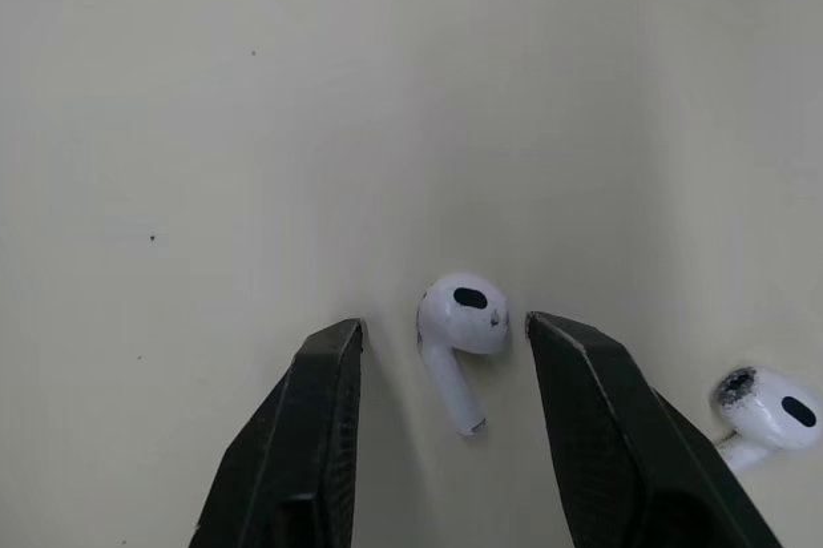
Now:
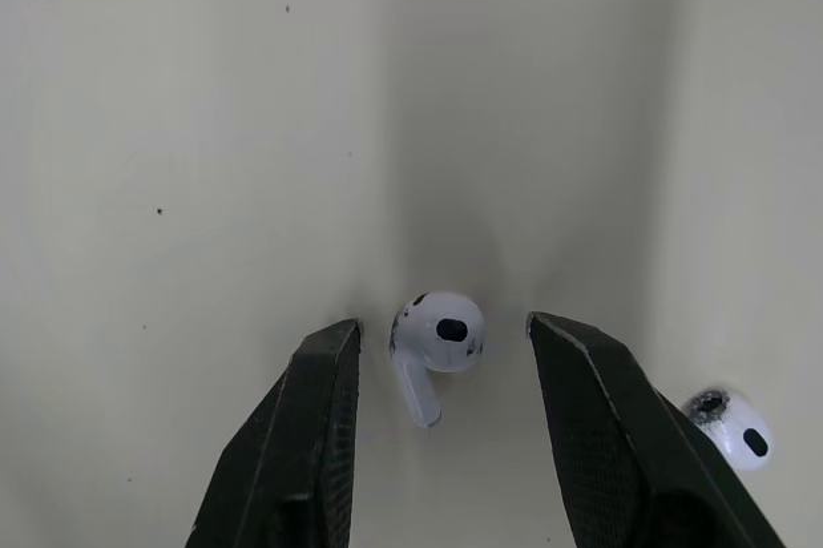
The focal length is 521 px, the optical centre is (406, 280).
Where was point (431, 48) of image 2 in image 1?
[364, 14]
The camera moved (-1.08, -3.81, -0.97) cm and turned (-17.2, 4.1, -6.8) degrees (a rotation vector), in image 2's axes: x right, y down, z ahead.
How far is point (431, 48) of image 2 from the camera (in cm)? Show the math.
Same point in image 1: (364, 14)
Lens distortion: small
With the camera's turn undone = (364, 14) rotated by (17.2, -4.1, 6.8) degrees = (362, -237)
Parallax in y = -237 − 48 = -285 px
Pixels from centre = -237 − 280 = -517 px
Depth = (focal length × move down − pixels from centre × move ahead) / parallax = (521 × (-3.81) − (-517) × (-0.97)) / (-285) = (-1985.01 − 501.49) / (-285) = -2486.5 / (-285) = 8.7 cm
